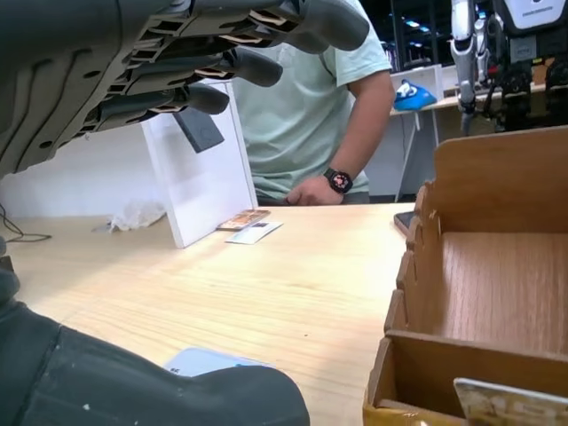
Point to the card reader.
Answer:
(205, 361)

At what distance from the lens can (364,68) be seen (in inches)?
32.94

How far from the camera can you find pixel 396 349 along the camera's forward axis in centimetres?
15.7

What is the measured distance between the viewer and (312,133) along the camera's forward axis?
90.5 cm

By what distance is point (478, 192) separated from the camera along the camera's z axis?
0.764ft

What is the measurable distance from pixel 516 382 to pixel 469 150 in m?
0.136

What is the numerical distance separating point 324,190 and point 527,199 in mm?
632

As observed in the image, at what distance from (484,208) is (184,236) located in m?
0.436

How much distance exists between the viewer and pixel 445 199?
9.59 inches

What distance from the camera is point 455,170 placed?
23.5 centimetres

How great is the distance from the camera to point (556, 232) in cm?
22.3

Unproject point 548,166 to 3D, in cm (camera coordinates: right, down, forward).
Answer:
(14.4, -2.5, 21.2)

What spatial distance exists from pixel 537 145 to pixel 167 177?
17.82 inches

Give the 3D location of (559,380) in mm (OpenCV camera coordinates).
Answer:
(91, 55, 128)

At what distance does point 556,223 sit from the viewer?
8.71 inches
